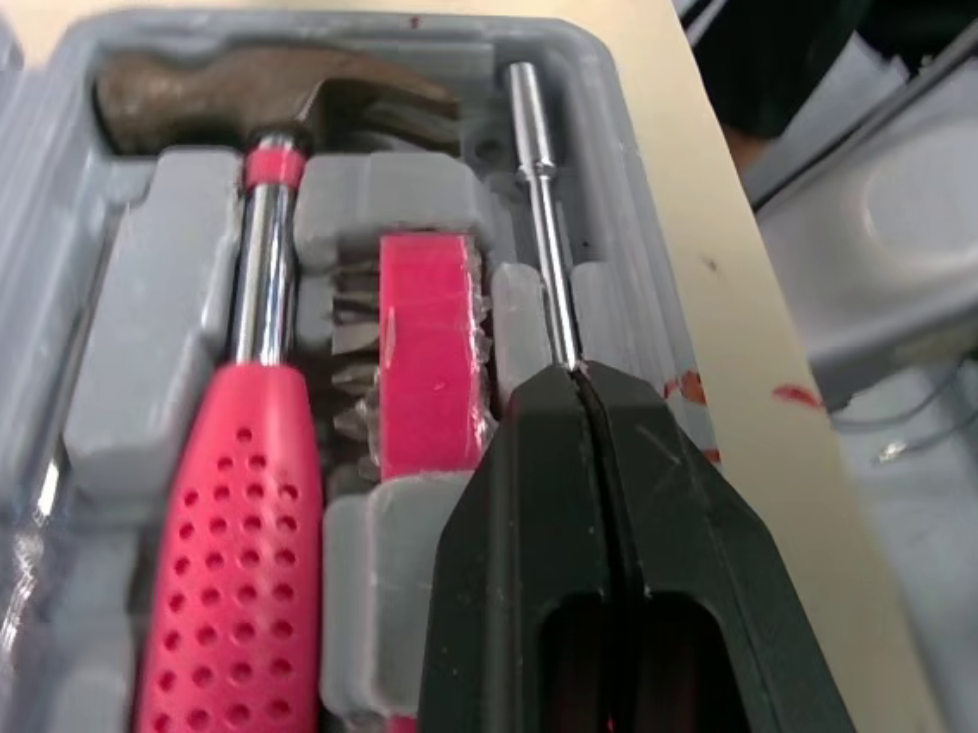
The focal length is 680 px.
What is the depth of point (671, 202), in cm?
15.0
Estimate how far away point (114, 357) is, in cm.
10.3
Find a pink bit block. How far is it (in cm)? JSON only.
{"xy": [432, 354], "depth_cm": 10.7}
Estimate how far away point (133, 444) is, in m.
0.098
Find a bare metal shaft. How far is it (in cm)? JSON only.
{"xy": [542, 199], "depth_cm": 12.8}
